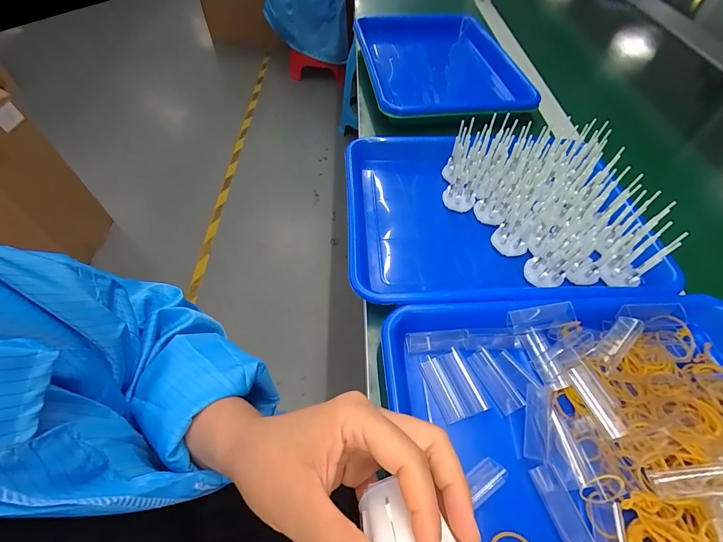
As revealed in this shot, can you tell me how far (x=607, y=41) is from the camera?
1.66 metres

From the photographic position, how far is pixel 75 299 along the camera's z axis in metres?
0.20

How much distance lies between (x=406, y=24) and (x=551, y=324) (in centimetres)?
66.6

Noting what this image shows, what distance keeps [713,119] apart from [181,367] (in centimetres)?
177.4

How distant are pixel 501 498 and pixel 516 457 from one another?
32 mm

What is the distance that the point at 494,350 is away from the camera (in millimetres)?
306

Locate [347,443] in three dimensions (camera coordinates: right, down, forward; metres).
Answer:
(-0.007, 0.090, 0.173)

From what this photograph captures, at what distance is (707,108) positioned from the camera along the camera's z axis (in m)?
1.16

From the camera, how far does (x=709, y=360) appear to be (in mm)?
301

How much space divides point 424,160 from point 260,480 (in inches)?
15.94

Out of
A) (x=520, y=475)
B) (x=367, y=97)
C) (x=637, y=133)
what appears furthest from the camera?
(x=637, y=133)

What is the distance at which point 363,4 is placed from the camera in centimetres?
91.3

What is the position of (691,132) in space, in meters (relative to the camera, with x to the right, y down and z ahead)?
(1.245, -0.523, 1.257)

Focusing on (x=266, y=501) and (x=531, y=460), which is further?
(x=531, y=460)

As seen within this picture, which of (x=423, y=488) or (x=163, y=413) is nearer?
(x=423, y=488)

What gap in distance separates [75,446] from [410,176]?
411 millimetres

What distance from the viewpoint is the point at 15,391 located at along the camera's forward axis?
0.15 m

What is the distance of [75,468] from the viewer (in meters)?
0.17

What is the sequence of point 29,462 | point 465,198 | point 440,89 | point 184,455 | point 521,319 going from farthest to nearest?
point 440,89, point 465,198, point 521,319, point 184,455, point 29,462

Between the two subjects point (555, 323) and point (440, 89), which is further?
point (440, 89)

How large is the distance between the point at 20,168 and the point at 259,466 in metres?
1.42

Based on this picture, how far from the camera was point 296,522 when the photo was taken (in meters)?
0.15

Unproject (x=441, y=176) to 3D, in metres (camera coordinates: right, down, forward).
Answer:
(0.104, -0.123, 0.434)
